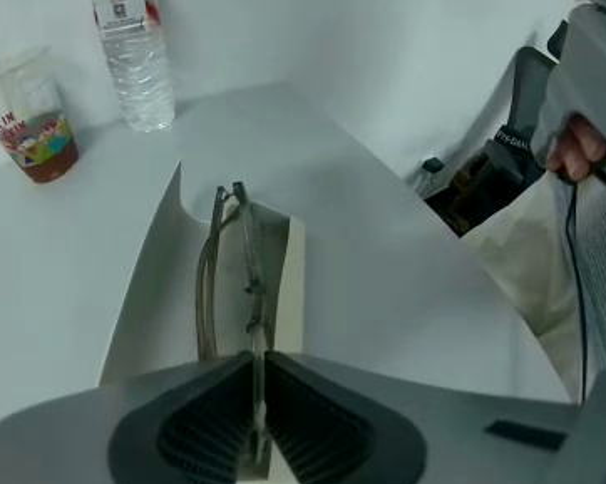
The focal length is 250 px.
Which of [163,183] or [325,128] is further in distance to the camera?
[325,128]

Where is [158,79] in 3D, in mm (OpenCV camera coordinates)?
(-149, -175, 210)

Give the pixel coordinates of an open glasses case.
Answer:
[287, 275]

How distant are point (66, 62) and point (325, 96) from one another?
0.40 meters

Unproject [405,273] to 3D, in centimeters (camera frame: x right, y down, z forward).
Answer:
(8.6, 2.7, 20.9)

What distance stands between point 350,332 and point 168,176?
21.1 centimetres

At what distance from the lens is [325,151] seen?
0.27 m

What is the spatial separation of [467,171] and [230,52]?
1208 mm

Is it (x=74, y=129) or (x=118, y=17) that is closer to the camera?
(x=118, y=17)

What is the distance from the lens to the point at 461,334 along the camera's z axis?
0.19 metres

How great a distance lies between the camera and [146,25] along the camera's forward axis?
0.508 feet

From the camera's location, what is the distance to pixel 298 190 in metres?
0.24

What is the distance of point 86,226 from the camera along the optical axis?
0.557 feet

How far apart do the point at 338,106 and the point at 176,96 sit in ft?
1.00

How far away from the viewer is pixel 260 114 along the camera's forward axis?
0.29 meters

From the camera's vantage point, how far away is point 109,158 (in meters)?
0.21

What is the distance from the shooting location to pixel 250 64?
30.1 centimetres

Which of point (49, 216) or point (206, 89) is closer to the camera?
point (49, 216)
